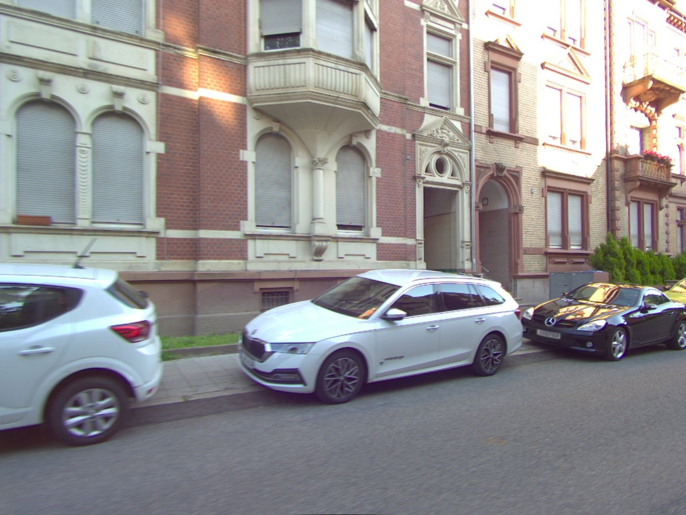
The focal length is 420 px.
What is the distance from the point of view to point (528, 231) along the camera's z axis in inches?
587

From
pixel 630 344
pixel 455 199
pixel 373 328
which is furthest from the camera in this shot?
pixel 455 199

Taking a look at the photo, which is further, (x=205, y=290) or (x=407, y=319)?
(x=205, y=290)

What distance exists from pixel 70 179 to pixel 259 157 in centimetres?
384

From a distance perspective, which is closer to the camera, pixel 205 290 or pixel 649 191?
pixel 205 290

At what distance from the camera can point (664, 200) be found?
20073 mm

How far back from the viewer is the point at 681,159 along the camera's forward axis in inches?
852

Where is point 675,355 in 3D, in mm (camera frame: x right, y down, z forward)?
(5922, 1672, 7498)

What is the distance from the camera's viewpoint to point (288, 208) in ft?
33.5

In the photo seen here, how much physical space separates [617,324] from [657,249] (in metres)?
14.7

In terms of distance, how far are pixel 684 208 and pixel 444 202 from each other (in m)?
16.0

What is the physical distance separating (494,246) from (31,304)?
46.6 feet

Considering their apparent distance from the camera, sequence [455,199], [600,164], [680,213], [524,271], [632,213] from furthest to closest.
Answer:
1. [680,213]
2. [632,213]
3. [600,164]
4. [524,271]
5. [455,199]

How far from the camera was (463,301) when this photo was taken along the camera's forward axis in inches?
244

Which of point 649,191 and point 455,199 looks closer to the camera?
point 455,199

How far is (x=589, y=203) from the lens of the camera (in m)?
16.9

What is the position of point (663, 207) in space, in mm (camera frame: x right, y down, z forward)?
(15160, -2261, 19956)

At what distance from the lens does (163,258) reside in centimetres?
882

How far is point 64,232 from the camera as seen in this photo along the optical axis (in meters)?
7.98

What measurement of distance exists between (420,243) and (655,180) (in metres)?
12.8

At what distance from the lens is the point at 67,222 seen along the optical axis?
793 cm

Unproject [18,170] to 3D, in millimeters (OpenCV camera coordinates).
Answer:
(-5999, -1544, 7814)

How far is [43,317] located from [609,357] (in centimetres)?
836
